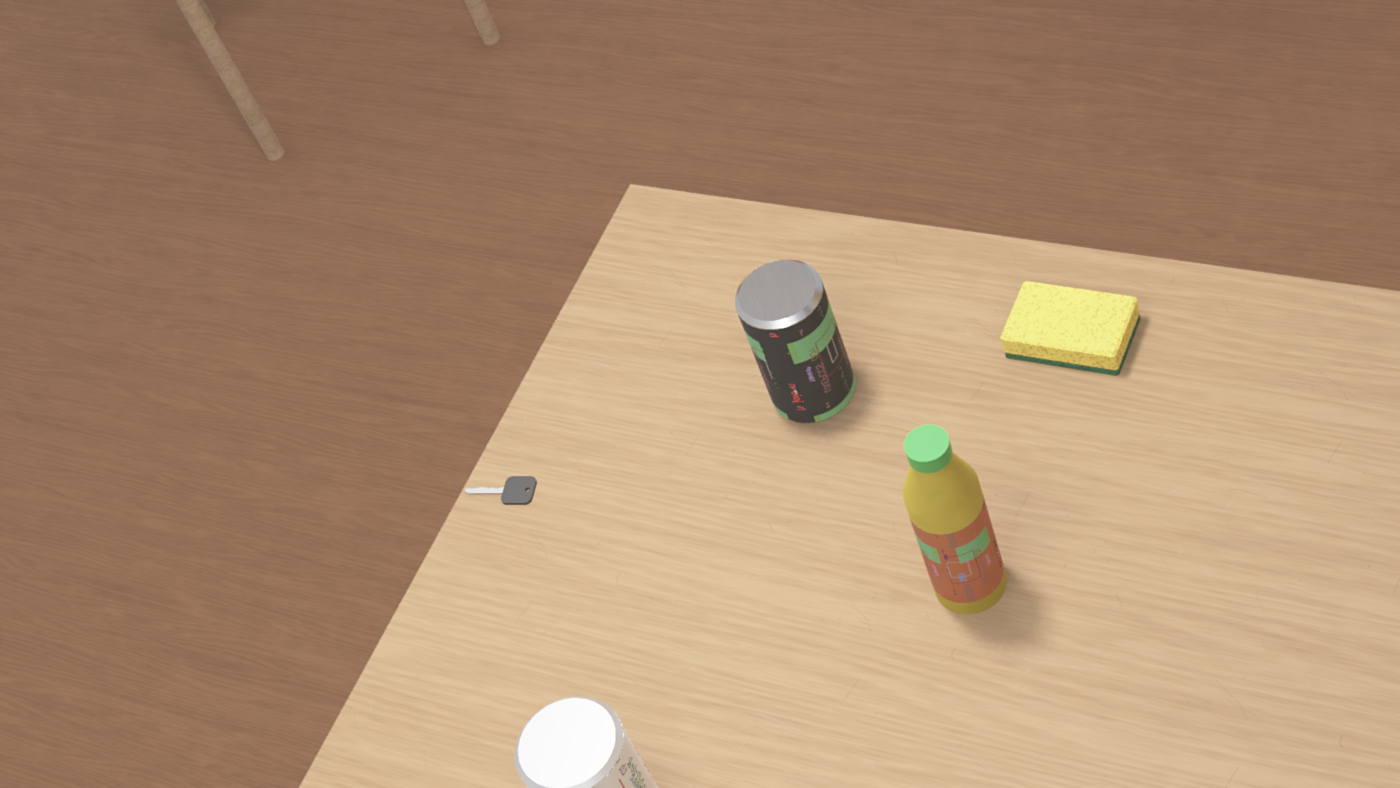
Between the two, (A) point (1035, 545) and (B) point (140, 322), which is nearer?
(A) point (1035, 545)

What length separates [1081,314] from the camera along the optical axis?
1.71 m

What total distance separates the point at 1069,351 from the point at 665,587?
345 mm

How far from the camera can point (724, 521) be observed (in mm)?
1715

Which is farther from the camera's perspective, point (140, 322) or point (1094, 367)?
point (140, 322)

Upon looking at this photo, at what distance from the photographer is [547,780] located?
58.43 inches

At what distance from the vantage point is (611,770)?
148.2cm

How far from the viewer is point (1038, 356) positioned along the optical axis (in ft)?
5.64

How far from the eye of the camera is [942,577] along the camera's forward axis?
5.182ft

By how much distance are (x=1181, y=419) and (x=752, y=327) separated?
316 millimetres

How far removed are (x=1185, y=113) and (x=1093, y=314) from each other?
1492 millimetres

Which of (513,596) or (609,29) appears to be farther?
(609,29)

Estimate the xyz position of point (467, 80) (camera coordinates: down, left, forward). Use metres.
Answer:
(-0.484, 0.359, 3.559)

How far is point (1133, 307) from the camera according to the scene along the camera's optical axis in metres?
1.71

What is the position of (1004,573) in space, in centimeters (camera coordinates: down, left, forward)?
(12.5, -21.2, 160.8)

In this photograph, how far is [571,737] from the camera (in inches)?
59.05

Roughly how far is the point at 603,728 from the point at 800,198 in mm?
1797
